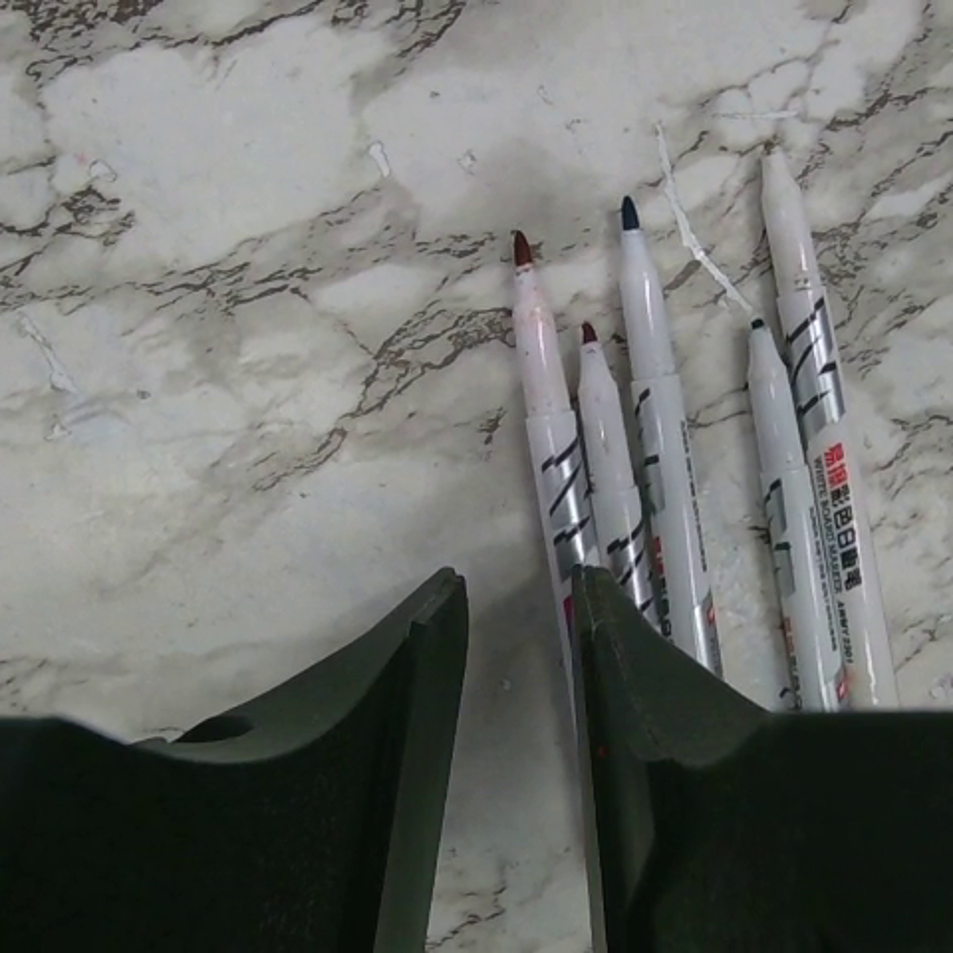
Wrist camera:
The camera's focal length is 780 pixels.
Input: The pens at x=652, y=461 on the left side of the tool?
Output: No.
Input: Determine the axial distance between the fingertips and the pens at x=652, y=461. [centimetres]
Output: 2
